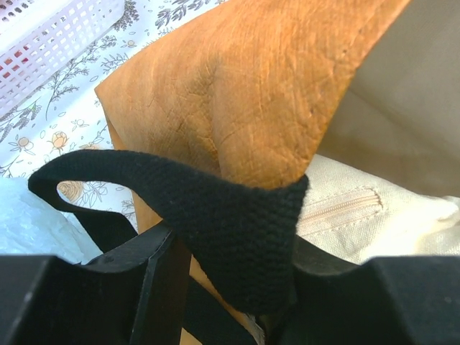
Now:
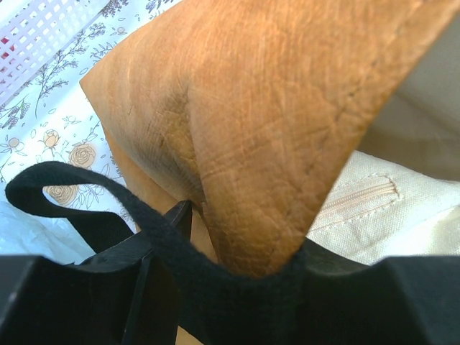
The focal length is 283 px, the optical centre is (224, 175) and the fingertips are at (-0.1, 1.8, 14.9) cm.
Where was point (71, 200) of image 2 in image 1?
[75, 198]
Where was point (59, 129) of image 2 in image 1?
[67, 131]
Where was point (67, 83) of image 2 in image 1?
[77, 89]
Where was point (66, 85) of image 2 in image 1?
[77, 91]
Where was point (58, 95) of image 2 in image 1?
[68, 100]
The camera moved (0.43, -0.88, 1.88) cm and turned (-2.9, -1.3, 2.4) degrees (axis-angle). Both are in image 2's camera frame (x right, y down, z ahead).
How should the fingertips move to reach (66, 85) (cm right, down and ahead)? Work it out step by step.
Same point in image 1: (77, 91)
Lens distortion: small
With the camera's turn undone = (77, 91) rotated by (2.9, 1.3, -2.4) degrees = (79, 82)
Disparity in x = 79 - 66 = 13 px
Pixels from centre = 79 - 224 = -145 px
Depth = (focal length * move right - pixels from centre * move ahead) / disparity = (283 * 0.43 - (-145) * 1.88) / 13 = (121.69 - (-272.6)) / 13 = 394.29 / 13 = 30.3 cm
Right of the camera: about -17.1 cm
Down from the camera: about -9.7 cm
From the fingertips = (right, down, depth) - fingertips = (-17.1, -9.7, 30.3) - (-0.1, 1.8, 14.9) = (-17.0, -11.5, 15.4) cm
Is that point where the fingertips would close? no
